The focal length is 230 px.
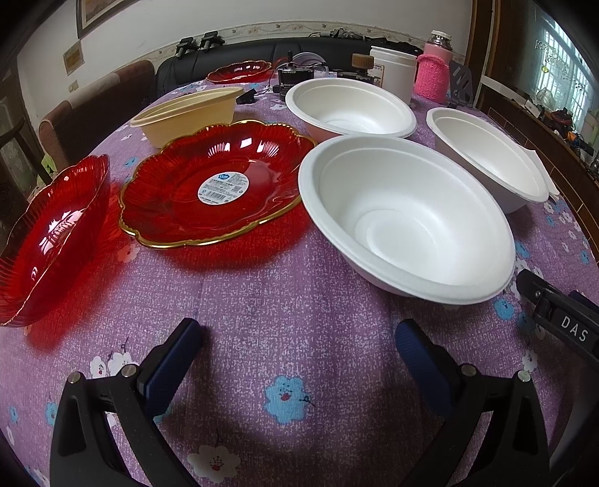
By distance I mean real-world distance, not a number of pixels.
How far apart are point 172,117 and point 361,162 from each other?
18.9cm

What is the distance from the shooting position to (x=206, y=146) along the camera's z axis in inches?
7.82

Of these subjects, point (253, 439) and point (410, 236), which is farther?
point (410, 236)

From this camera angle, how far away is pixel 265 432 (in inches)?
3.23

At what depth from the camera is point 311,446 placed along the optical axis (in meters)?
0.078

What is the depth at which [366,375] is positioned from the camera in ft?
0.321

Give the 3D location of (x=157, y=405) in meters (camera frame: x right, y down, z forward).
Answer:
(-0.051, 0.055, 0.057)

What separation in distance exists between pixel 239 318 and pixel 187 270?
0.160 ft

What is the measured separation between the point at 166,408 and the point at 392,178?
0.196 meters

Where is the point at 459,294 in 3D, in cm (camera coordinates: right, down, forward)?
(6.3, 1.6, 7.4)

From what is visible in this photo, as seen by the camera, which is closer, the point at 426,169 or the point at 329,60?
the point at 426,169

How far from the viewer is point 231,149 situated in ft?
0.659

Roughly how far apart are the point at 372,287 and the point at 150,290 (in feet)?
0.453

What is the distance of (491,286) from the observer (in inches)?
2.93

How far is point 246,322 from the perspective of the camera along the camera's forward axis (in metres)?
0.116

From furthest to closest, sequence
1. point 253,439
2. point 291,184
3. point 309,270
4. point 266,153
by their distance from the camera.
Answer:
point 266,153 > point 291,184 > point 309,270 > point 253,439

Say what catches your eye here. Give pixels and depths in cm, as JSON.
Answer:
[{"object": "red gold-rimmed plate", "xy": [217, 184], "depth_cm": 18.3}, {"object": "beige bowl", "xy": [187, 112], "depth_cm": 18.2}]

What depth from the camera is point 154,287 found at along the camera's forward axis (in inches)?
4.98
